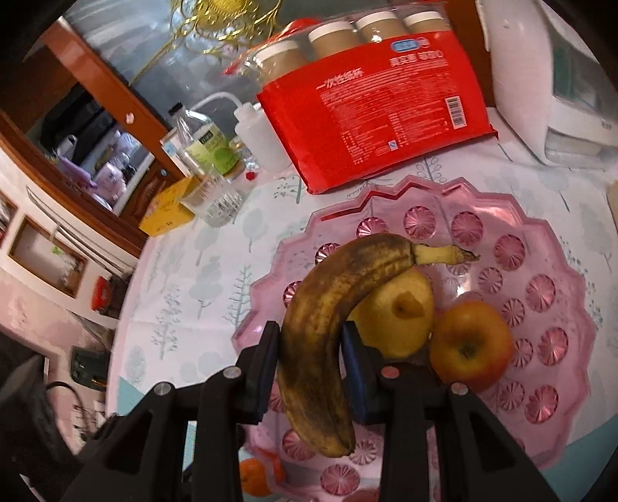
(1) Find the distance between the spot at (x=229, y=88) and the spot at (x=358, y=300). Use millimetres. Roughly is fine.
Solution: approximately 487 millimeters
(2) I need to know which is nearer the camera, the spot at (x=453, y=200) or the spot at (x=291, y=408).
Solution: the spot at (x=291, y=408)
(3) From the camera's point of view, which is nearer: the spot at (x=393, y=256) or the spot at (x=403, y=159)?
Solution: the spot at (x=393, y=256)
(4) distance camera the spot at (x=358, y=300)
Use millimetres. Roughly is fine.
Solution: approximately 122 millimeters
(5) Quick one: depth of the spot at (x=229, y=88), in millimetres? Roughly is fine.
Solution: approximately 361 millimeters
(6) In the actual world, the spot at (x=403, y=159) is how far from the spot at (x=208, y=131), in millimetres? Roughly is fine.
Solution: approximately 333 millimeters
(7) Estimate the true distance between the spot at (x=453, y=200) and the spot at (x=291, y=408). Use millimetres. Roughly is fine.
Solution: approximately 188 millimeters
